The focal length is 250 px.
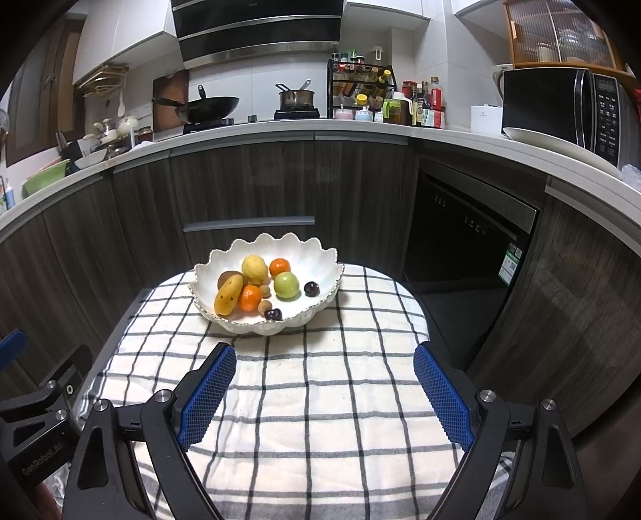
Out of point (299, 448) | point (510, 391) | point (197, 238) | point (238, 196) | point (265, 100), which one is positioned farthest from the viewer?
point (265, 100)

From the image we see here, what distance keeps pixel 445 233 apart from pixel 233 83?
1.391m

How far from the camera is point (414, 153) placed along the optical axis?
83.5 cm

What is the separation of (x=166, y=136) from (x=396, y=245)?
1.516 meters

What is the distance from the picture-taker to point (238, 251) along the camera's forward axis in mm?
532

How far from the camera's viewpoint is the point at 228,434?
9.63 inches

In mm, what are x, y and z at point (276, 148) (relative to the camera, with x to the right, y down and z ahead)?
(-176, -471, 817)

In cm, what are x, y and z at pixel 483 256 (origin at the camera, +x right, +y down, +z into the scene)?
(39.3, -4.8, 51.7)

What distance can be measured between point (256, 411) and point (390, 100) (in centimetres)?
118.2

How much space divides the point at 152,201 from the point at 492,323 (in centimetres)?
130.5

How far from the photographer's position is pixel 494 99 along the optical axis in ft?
2.242

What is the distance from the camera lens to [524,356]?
0.360m

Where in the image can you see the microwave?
(561, 104)

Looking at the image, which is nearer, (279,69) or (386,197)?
(386,197)

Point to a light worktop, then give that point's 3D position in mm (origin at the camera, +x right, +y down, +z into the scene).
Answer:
(361,134), at (136, -522, 800)

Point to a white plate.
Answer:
(557, 146)

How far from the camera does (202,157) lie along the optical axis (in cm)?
80.0

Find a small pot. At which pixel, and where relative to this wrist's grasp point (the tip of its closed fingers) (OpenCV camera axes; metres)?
(297, 98), offset (-0.123, -0.830, 0.765)

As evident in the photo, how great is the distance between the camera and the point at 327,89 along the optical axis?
1.116 meters

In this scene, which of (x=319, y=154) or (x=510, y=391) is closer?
(x=510, y=391)

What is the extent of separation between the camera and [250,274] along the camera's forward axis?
1.540 feet
